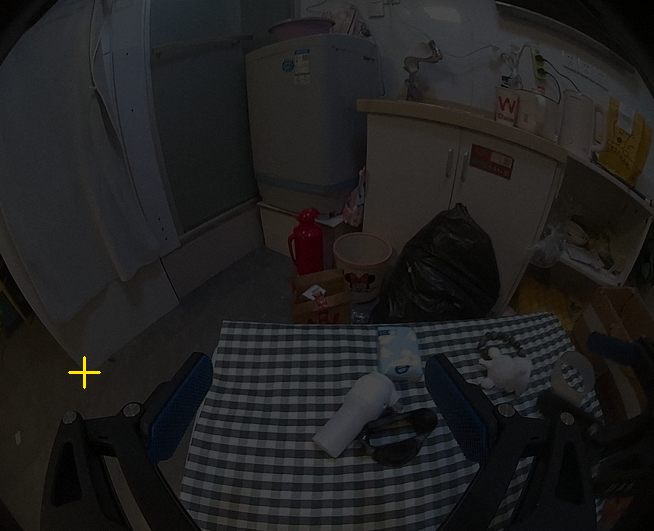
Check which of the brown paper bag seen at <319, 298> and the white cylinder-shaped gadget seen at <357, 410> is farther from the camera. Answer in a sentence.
Out of the brown paper bag seen at <319, 298> and the white cylinder-shaped gadget seen at <357, 410>, the one further from the camera is the brown paper bag.

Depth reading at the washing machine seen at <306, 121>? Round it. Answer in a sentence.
From where the picture was taken, the washing machine seen at <306, 121> is about 0.88 metres away.

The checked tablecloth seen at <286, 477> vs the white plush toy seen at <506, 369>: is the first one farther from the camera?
no

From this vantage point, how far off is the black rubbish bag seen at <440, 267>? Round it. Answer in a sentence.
The camera sees the black rubbish bag seen at <440, 267> at a depth of 0.80 metres.

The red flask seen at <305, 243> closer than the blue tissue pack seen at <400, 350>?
no

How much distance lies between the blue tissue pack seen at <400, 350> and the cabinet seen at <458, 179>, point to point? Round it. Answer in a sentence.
The estimated distance from the cabinet seen at <458, 179> to the blue tissue pack seen at <400, 350> is 0.71 metres.

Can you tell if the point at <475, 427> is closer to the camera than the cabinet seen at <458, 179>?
yes

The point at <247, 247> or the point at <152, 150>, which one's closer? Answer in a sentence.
Checking the point at <152, 150> against the point at <247, 247>, the one with less depth is the point at <152, 150>.

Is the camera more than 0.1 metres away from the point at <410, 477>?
yes

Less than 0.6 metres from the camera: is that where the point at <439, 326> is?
yes

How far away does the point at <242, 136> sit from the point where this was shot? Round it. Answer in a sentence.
The point at <242, 136> appears at a camera distance of 1.09 metres.

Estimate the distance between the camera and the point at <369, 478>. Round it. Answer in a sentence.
The camera is separated from the point at <369, 478> by 0.19 metres.

